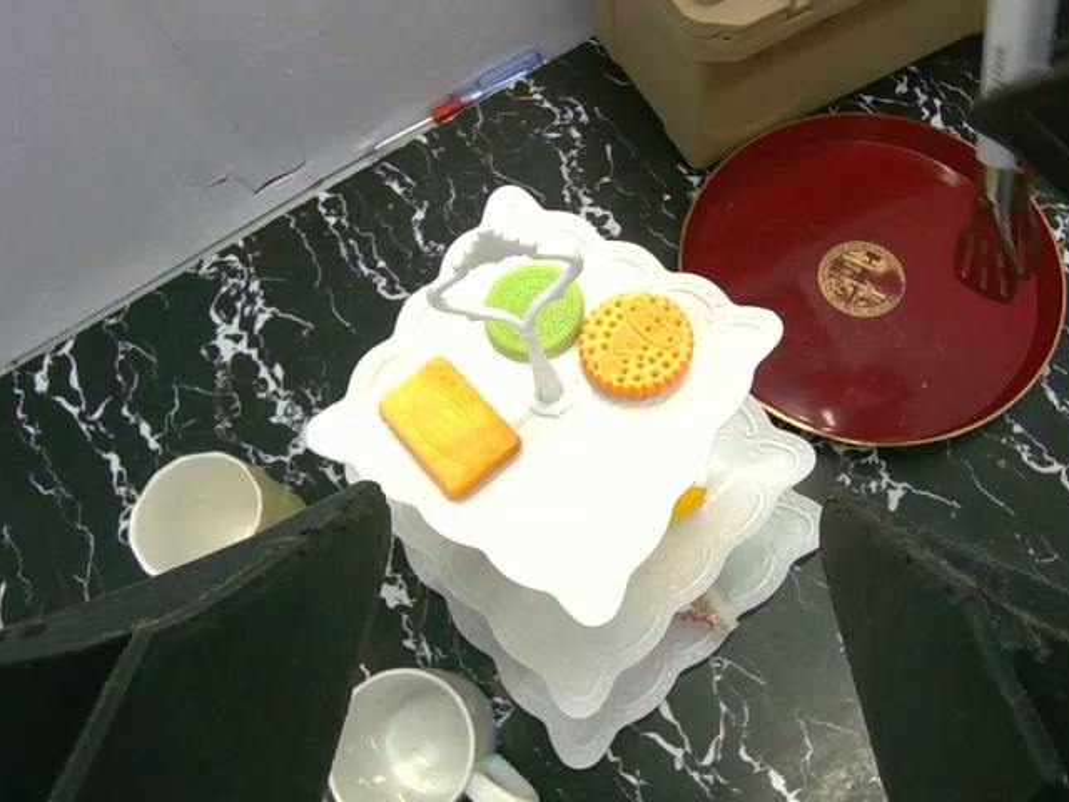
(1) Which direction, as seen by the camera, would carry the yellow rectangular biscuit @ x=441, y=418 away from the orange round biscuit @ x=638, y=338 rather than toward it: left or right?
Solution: Left
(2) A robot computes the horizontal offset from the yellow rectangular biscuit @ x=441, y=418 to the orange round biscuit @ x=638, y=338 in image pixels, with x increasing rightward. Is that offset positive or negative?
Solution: Positive
